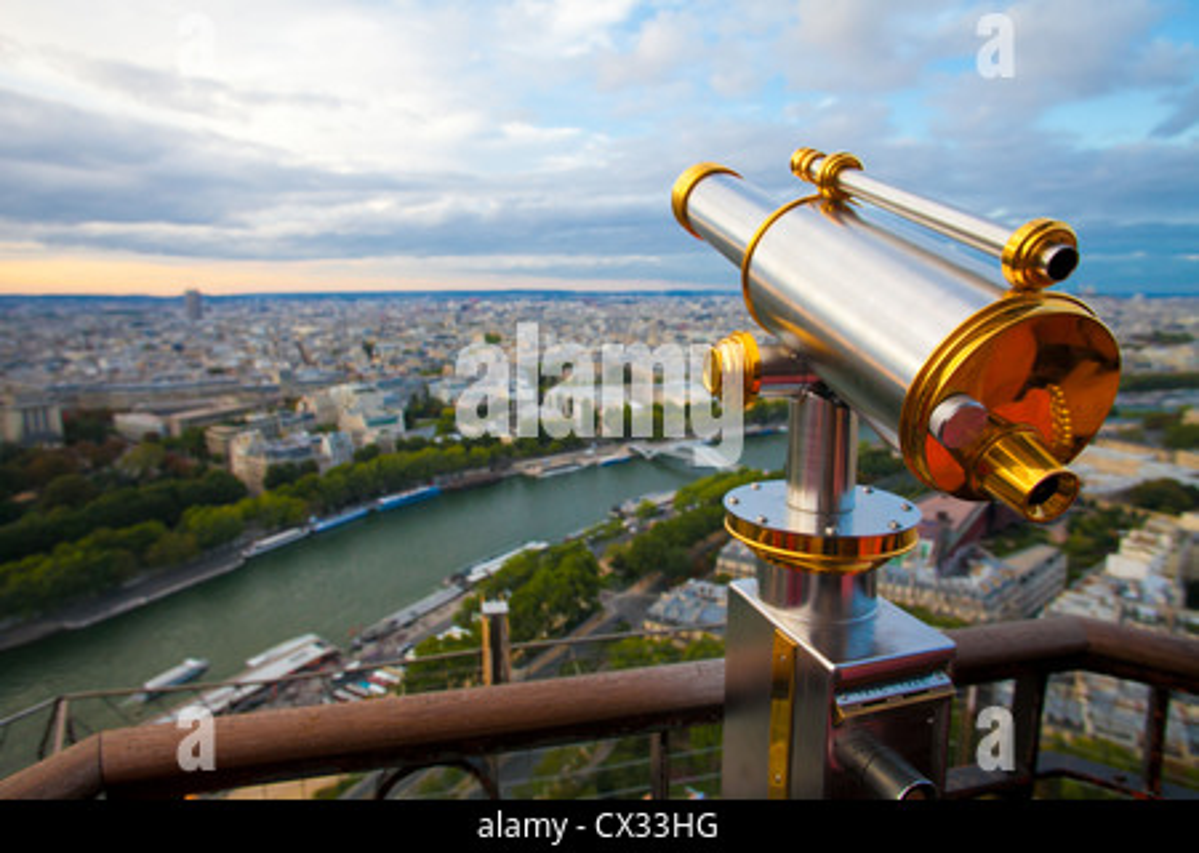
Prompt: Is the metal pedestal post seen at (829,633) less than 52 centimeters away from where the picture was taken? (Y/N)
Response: N

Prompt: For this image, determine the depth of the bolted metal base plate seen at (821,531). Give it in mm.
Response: about 926 millimeters

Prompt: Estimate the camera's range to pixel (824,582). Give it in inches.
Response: about 36.9 inches

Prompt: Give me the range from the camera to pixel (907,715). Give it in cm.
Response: about 88.2 centimeters

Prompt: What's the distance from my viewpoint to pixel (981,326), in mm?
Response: about 680 millimeters

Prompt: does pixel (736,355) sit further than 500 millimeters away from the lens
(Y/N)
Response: Y

